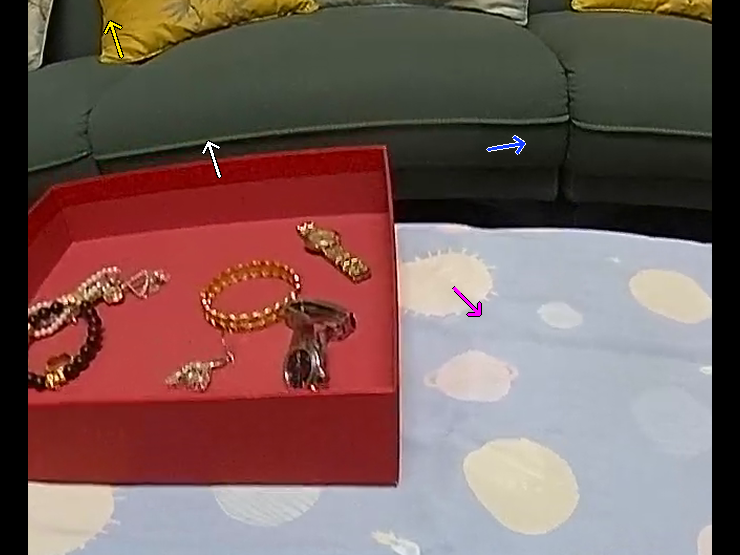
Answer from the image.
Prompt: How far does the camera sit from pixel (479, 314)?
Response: 335 mm

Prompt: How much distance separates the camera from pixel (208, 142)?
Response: 899 mm

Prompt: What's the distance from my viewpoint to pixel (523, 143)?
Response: 894 mm

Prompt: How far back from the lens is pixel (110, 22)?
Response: 1181 mm

